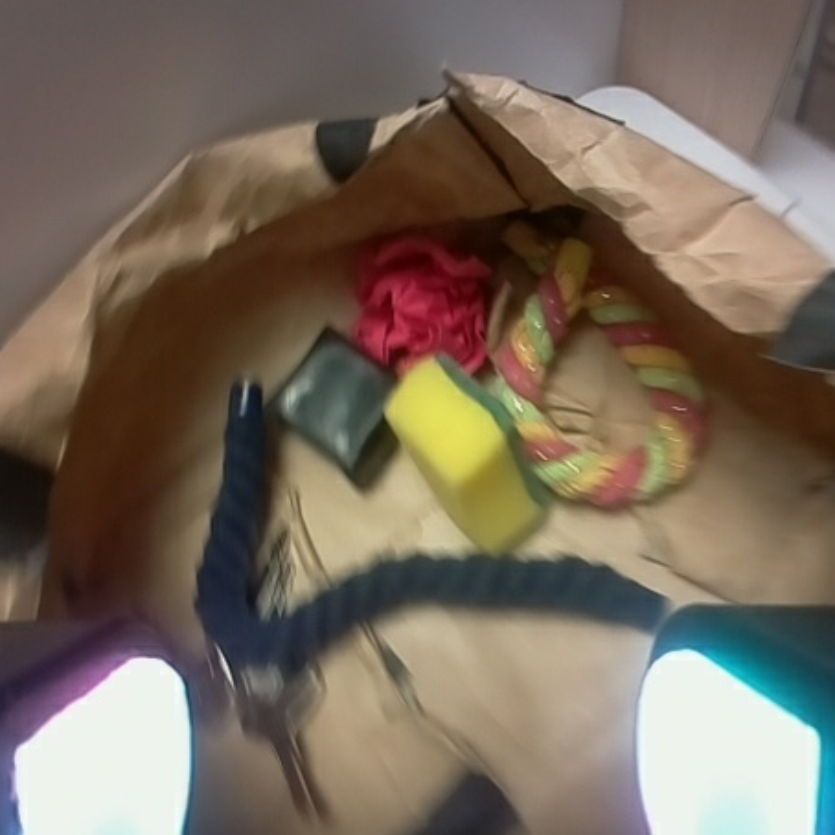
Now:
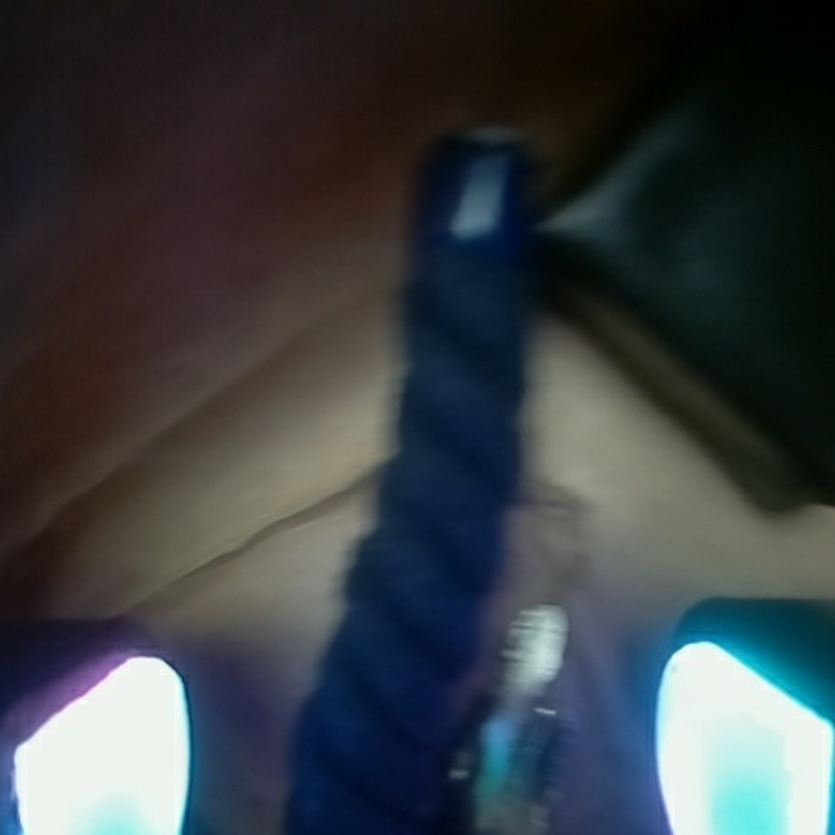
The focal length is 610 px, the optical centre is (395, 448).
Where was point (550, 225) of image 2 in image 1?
[268, 405]
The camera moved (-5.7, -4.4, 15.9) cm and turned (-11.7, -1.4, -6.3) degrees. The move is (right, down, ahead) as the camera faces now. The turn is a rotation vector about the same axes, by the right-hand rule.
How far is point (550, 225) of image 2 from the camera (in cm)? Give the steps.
Same point in image 1: (268, 405)
Lens distortion: small
With the camera's turn undone = (268, 405) rotated by (11.7, 1.4, 6.3) degrees = (292, 263)
Shift in x = 292 - 550 = -258 px
Pixels from centre = 292 - 395 = -103 px
Depth = (focal length · move right - pixels from centre · move ahead) / shift = (610 · (-5.7) - (-103) · 15.9) / (-258) = (-3477 - (-1637.7)) / (-258) = -1839.3 / (-258) = 7.1 cm
